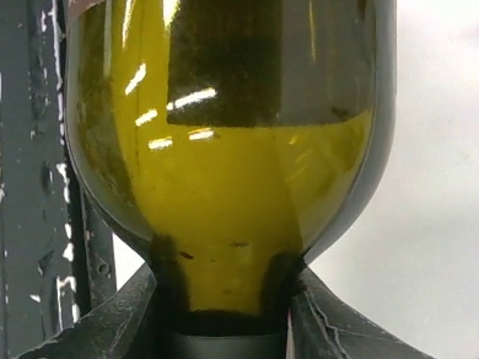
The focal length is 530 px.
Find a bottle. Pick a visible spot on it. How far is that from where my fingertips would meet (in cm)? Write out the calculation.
Where the fingertips would meet: pixel (226, 266), depth ≈ 15.0 cm
Bottle: pixel (229, 92), depth ≈ 9.3 cm
Ahead = object depth - fingertip depth = 9.3 - 15.0 = -5.7 cm
Right of the fingertips ≈ 0.1 cm
Down from the fingertips ≈ -3.6 cm
Straight-line distance = √(ahead² + right² + down²) = √((-5.7)² + 0.1² + (-3.6)²) = 6.7 cm
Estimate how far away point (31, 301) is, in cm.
27.8
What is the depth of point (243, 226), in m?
0.101
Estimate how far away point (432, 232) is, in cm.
25.7
